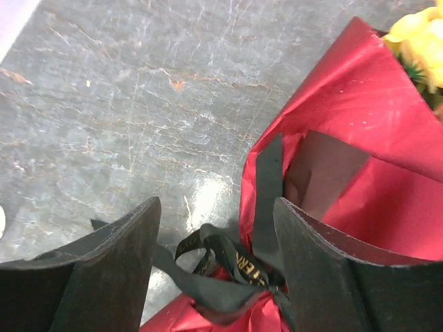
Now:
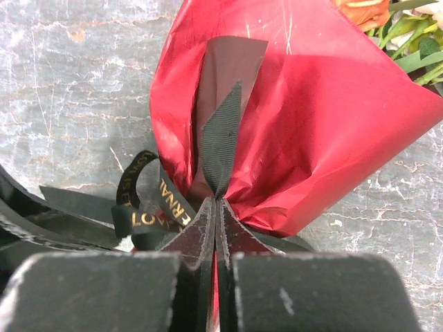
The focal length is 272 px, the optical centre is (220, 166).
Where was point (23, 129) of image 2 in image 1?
[108, 158]
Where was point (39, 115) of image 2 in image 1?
[126, 148]
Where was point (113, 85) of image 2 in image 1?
[201, 138]
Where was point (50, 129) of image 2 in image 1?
[133, 164]
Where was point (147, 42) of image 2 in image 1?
[242, 105]
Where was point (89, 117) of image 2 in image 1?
[171, 162]
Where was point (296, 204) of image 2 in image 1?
hidden
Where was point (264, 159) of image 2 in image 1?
hidden
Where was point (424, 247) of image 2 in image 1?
out of view
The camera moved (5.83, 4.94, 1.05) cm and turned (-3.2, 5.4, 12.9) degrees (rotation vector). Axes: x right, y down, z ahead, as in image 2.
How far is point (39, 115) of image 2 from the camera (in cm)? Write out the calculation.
Same point in image 1: (126, 148)
Lens distortion: small
Corrected for the turn = (126, 148) rotated by (3.2, -5.4, -12.9) degrees = (93, 157)
Shift in x = 93 − 39 = 54 px
Pixels from centre = 93 − 220 = -127 px
Depth = (focal length × move right − pixels from centre × move ahead) ÷ shift = (272 × 5.83 − (-127) × 1.05) ÷ 54 = (1585.76 − (-133.35)) ÷ 54 = 1719.11 ÷ 54 = 31.8 cm
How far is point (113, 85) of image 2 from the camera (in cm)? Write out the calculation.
Same point in image 1: (201, 138)
Lens distortion: small
Corrected for the turn = (201, 138) rotated by (3.2, -5.4, -12.9) degrees = (167, 130)
Shift in x = 167 − 113 = 54 px
Pixels from centre = 167 − 220 = -53 px
Depth = (focal length × move right − pixels from centre × move ahead) ÷ shift = (272 × 5.83 − (-53) × 1.05) ÷ 54 = (1585.76 − (-55.65)) ÷ 54 = 1641.41 ÷ 54 = 30.4 cm
